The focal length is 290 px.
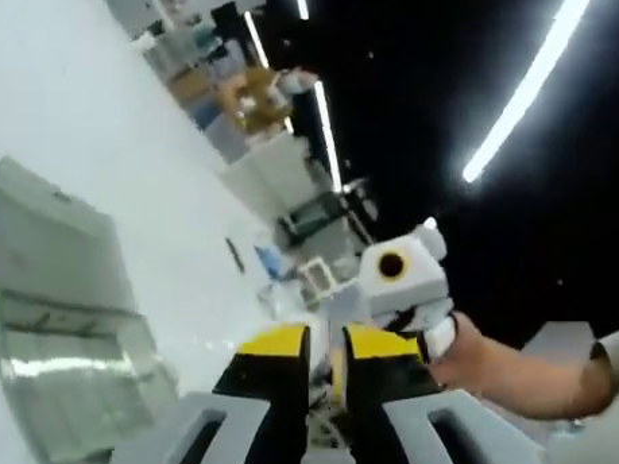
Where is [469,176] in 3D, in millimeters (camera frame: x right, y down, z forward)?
(1483, -490, 2316)

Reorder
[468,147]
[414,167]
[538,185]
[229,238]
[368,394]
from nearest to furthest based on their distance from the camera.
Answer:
[368,394] < [229,238] < [538,185] < [468,147] < [414,167]

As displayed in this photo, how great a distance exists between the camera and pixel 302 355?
9.3 cm

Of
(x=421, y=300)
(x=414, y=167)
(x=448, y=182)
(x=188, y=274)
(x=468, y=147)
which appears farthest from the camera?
(x=414, y=167)

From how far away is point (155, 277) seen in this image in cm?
37.6

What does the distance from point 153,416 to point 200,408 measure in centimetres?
24.2

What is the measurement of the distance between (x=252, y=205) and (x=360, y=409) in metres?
1.54

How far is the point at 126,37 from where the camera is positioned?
67.6 cm

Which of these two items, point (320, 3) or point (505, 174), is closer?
point (505, 174)

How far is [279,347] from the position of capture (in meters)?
0.09

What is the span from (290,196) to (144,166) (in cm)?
121.8

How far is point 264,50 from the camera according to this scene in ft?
13.17

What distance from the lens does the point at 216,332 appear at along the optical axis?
0.45 meters

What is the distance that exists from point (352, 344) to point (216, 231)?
0.74 metres

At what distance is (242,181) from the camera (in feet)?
4.27

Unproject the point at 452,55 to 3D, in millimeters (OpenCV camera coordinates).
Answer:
(1445, -1749, 2226)

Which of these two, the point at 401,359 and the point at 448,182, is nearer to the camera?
the point at 401,359

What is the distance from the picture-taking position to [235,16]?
3106 millimetres

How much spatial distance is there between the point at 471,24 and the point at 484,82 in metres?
0.59

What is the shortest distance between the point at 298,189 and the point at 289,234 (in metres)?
0.70

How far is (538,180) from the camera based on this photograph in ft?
6.79

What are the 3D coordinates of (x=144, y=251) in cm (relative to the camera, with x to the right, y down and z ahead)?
(-24.8, 3.5, 38.1)
